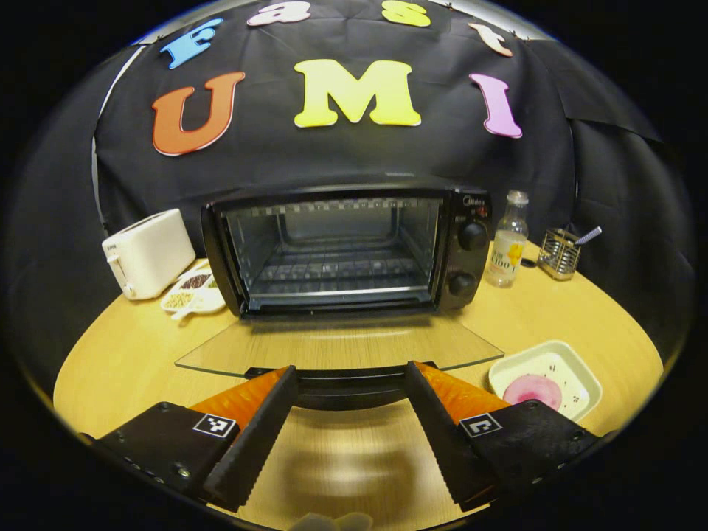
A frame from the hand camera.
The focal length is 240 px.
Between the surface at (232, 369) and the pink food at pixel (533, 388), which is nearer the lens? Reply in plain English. The pink food at pixel (533, 388) is closer.
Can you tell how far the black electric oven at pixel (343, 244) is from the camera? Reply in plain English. It's 17.1 in away.
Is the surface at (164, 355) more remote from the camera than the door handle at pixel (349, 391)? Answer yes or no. Yes
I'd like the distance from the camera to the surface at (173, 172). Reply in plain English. Approximately 18.3 in.
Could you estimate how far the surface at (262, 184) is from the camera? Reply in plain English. About 20.8 in from the camera.
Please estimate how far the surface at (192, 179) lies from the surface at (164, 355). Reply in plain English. Roughly 20.0 in.
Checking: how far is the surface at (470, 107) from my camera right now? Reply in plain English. Approximately 19.2 in.
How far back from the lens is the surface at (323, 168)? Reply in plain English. 21.1 in or so.
